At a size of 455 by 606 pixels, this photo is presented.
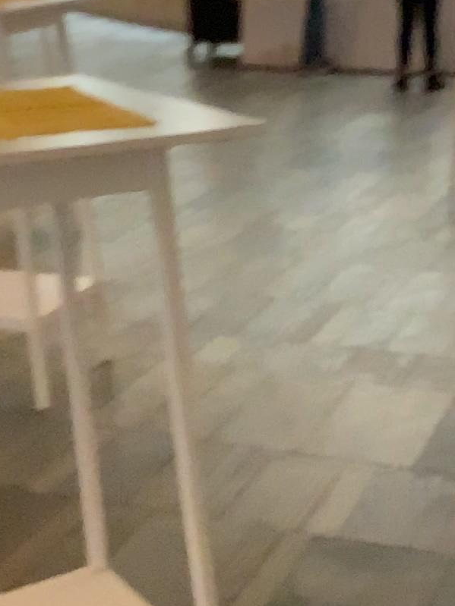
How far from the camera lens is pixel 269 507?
3179 millimetres

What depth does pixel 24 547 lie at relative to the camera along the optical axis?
9.59 feet

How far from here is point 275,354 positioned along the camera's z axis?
14.0ft

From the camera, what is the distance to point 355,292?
4.89 meters

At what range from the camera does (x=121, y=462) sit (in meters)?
3.26

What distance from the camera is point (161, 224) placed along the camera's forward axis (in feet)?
5.70

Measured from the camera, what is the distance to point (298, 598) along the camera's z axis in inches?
108

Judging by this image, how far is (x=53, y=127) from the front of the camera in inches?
67.6
